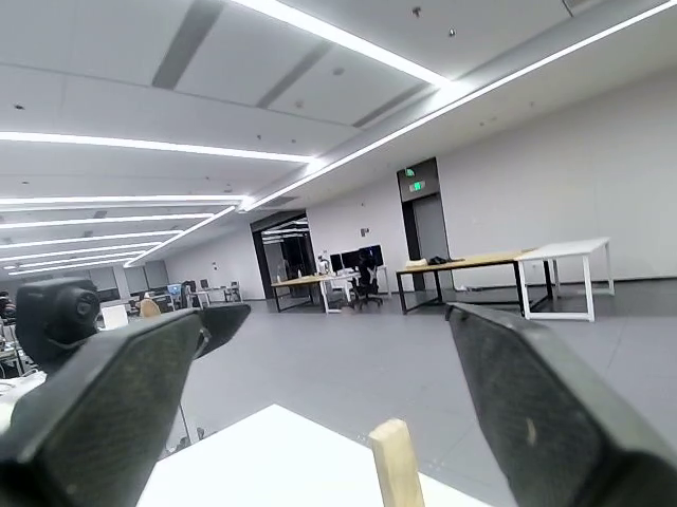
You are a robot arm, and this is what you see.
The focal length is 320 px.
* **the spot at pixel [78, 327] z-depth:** 24.6 cm
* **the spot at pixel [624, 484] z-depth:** 4.5 cm
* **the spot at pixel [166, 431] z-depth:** 7.7 cm
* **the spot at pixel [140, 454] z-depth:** 6.7 cm
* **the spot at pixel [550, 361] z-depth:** 6.1 cm
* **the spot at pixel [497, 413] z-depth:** 7.2 cm
